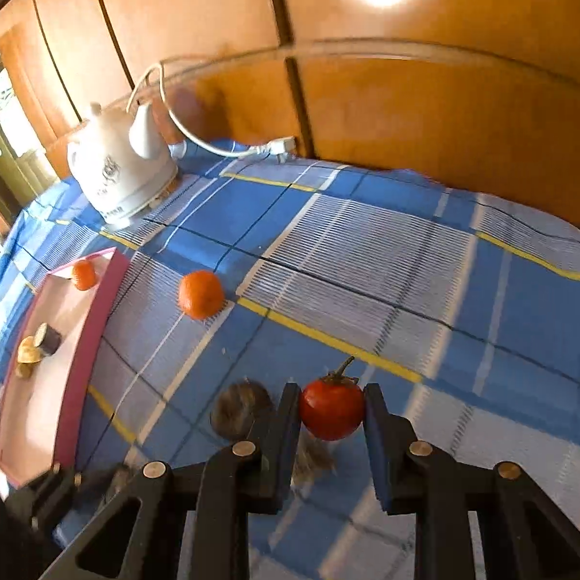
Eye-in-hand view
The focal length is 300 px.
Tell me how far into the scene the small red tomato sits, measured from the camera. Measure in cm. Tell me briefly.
Depth: 10.7 centimetres.
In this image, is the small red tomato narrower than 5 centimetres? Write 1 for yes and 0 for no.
1
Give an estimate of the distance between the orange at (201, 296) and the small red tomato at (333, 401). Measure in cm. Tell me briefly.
Close to 15.9 centimetres.
